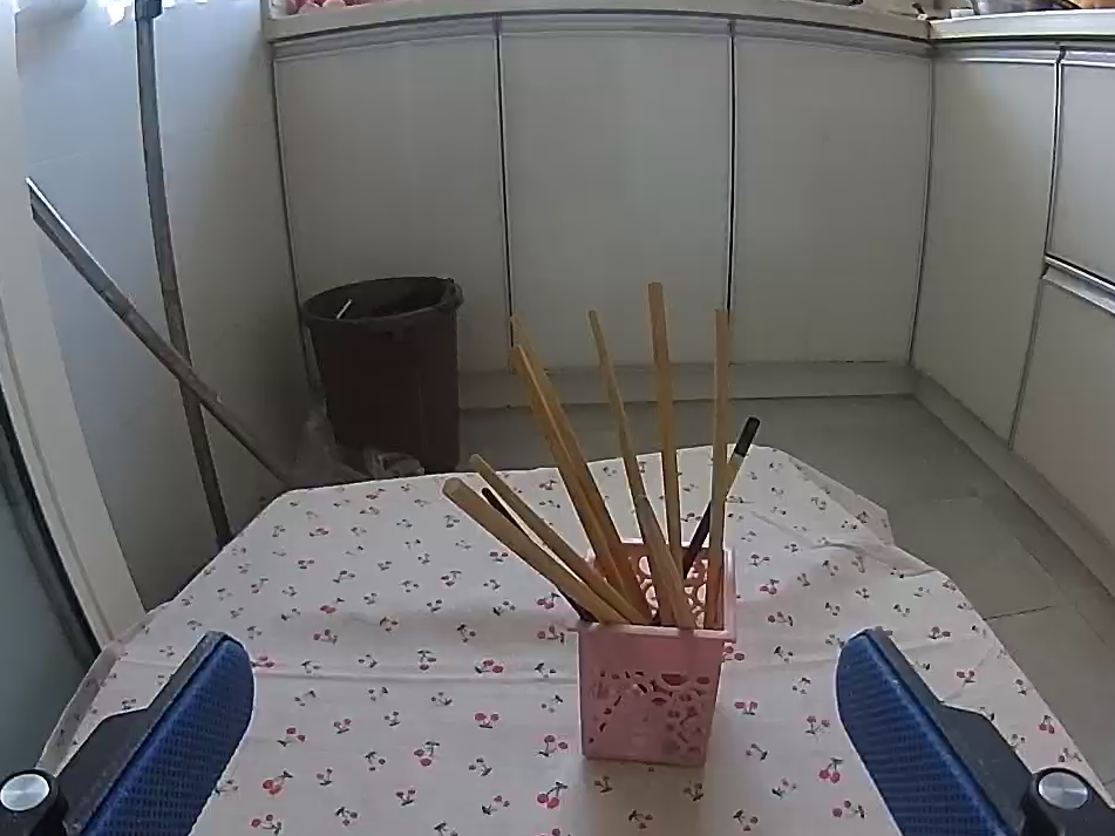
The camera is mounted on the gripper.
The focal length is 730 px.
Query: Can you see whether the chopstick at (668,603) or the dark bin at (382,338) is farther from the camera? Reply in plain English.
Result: Looking at the chopstick at (668,603) and the dark bin at (382,338), the one further back is the dark bin.
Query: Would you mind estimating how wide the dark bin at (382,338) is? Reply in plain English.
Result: Width-wise, the dark bin at (382,338) comes in at 21 cm.
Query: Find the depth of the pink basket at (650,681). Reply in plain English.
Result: The z-distance from the camera to the pink basket at (650,681) is 33 cm.
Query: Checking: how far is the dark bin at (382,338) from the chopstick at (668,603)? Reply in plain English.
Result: Straight-line distance, the dark bin at (382,338) to the chopstick at (668,603): 77 cm.
